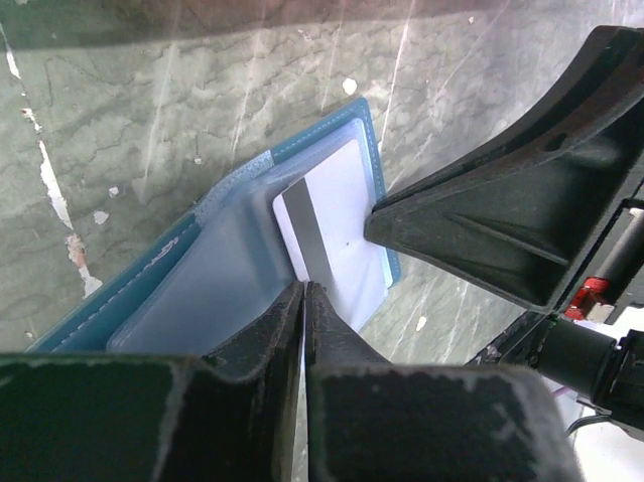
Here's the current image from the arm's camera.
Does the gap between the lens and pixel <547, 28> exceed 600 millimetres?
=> No.
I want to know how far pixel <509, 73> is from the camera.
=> Measured from the camera, pixel <509, 73> is 254 millimetres away.
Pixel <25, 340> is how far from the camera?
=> Pixel <25, 340> appears at a camera distance of 115 millimetres.
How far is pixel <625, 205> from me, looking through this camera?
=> The camera is separated from pixel <625, 205> by 131 millimetres.
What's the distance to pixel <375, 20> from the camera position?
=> From the viewpoint of this photo, pixel <375, 20> is 170 millimetres away.
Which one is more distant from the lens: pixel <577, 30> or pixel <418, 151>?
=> Of the pair pixel <577, 30> and pixel <418, 151>, the one farther out is pixel <577, 30>.
